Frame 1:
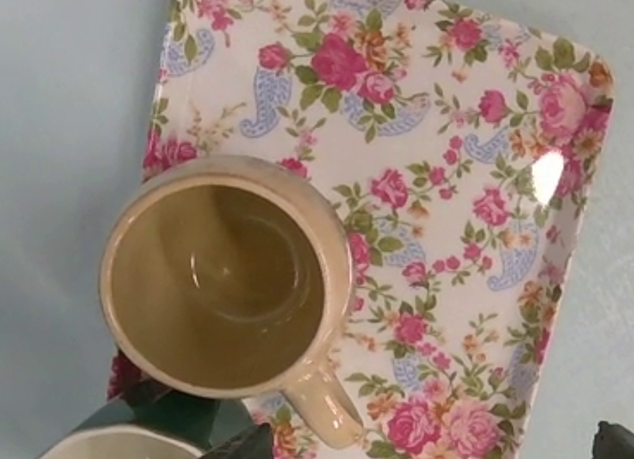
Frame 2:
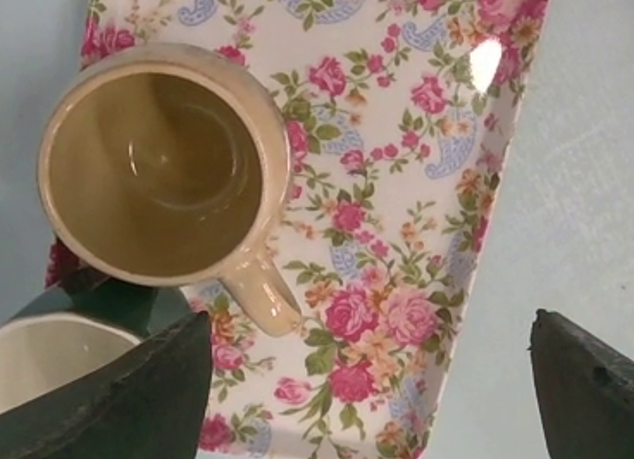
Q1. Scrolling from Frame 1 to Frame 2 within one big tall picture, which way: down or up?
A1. down

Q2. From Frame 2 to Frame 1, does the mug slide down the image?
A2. yes

